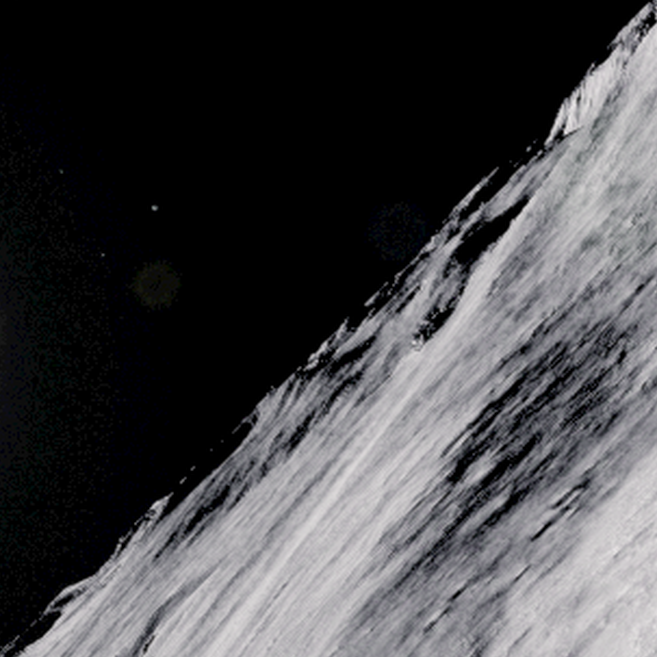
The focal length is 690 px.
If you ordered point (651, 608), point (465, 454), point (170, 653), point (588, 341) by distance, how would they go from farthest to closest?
point (170, 653)
point (588, 341)
point (465, 454)
point (651, 608)

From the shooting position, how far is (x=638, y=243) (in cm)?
4057

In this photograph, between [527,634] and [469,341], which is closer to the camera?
[527,634]

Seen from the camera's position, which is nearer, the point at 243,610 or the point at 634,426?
the point at 634,426

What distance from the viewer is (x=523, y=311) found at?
54.0 m

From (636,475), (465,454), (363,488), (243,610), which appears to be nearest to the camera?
(636,475)

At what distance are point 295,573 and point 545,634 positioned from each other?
90.2ft

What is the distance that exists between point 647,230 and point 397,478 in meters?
21.1

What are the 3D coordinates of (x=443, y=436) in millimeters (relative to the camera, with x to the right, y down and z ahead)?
(5295, 4991, 34500)

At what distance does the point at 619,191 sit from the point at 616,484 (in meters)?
55.8

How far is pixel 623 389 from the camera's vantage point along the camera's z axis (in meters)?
21.3

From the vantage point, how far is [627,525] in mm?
12129

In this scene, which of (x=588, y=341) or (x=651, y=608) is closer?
(x=651, y=608)

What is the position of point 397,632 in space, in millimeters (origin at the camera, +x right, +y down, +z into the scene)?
(1456, 6736, 16610)

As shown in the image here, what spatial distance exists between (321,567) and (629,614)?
23503 millimetres

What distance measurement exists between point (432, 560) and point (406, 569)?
1339 millimetres

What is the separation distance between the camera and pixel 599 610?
1016 cm

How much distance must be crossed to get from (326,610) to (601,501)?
12.4 meters

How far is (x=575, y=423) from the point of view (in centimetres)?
2148

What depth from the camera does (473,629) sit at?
1350 centimetres

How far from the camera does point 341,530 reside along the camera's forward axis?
35.1 meters

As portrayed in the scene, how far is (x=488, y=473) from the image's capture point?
2303 cm

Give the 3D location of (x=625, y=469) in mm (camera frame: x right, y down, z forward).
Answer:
(5969, 2781, 15220)
